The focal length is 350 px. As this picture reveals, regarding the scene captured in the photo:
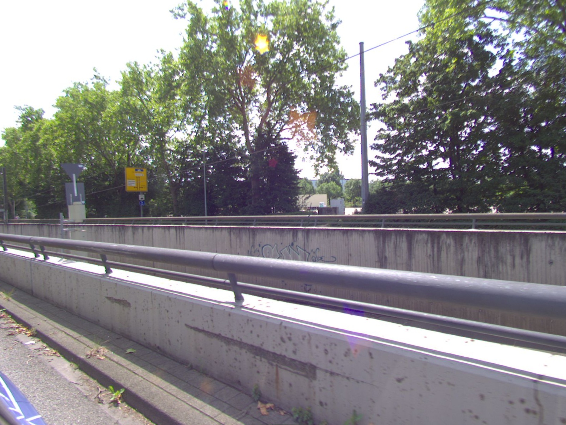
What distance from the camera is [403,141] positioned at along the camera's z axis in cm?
1969

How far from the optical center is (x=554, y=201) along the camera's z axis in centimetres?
1650

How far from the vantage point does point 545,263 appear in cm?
770

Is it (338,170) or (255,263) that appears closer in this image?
(255,263)

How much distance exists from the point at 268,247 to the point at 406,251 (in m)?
5.27

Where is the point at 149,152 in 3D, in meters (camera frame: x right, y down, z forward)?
(-15.32, -6.65, 40.37)

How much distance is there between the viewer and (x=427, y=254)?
30.6ft

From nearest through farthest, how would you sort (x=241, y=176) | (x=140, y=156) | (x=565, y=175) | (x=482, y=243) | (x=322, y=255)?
(x=482, y=243) < (x=322, y=255) < (x=565, y=175) < (x=241, y=176) < (x=140, y=156)

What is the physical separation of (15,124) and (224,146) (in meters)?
47.2

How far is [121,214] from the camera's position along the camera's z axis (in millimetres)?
44107

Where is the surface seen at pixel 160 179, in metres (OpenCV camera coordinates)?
(-13.59, -3.60, 39.20)

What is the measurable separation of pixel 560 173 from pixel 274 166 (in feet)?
57.5

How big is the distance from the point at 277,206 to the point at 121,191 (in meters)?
25.5

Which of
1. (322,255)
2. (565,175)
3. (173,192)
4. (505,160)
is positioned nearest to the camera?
(322,255)

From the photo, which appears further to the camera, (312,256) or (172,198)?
(172,198)

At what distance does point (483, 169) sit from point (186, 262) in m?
16.1

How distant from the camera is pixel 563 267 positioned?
7517 mm

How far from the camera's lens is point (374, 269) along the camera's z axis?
34.1 ft

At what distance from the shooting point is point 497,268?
8.34 m

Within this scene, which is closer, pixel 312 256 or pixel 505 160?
pixel 312 256

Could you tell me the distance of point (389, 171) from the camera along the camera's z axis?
70.1 feet

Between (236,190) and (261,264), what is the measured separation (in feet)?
59.8

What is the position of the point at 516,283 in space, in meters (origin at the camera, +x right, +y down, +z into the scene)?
(5.36, 1.58, 8.09)
